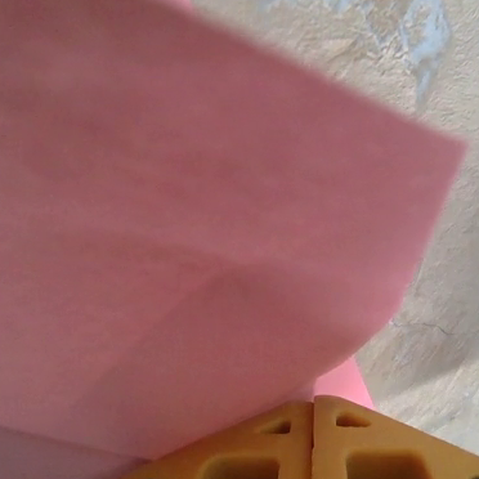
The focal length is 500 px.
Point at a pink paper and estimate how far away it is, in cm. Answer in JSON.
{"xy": [160, 224], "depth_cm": 5.9}
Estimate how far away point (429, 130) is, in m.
0.091
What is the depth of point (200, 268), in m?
0.065
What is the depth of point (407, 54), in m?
0.080
